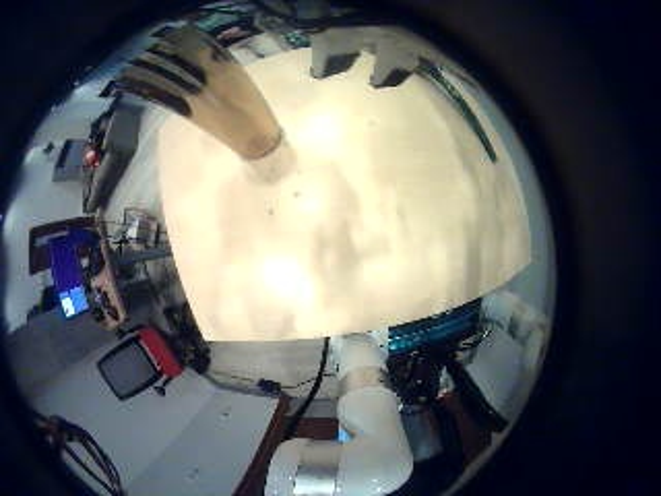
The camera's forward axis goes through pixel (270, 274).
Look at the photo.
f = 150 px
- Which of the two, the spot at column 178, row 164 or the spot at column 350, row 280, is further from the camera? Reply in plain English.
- Between the spot at column 178, row 164 and the spot at column 350, row 280, the object deeper in the scene is the spot at column 178, row 164.
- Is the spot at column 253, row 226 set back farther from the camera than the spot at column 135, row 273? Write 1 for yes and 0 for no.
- 0
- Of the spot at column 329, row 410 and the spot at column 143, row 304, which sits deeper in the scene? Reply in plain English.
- Of the spot at column 329, row 410 and the spot at column 143, row 304, the more distant from the viewpoint is the spot at column 143, row 304.
